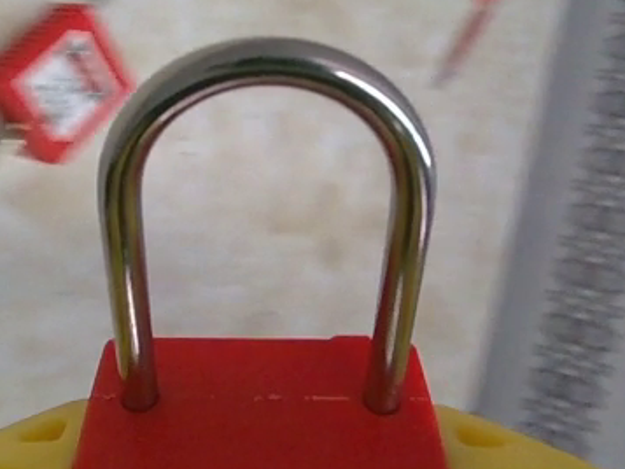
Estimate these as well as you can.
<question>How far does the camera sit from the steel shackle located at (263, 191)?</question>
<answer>369 mm, roughly.</answer>
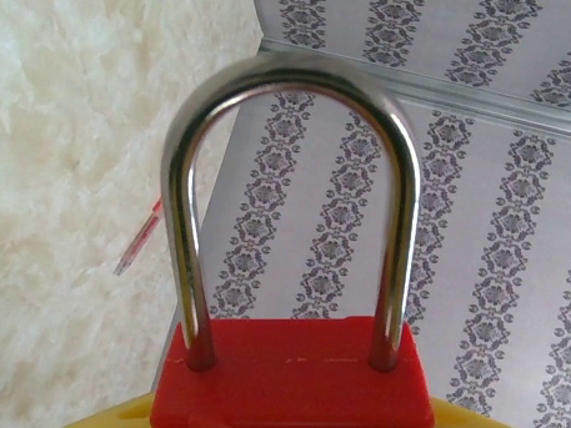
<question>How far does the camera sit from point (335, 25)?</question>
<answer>749 mm, roughly.</answer>
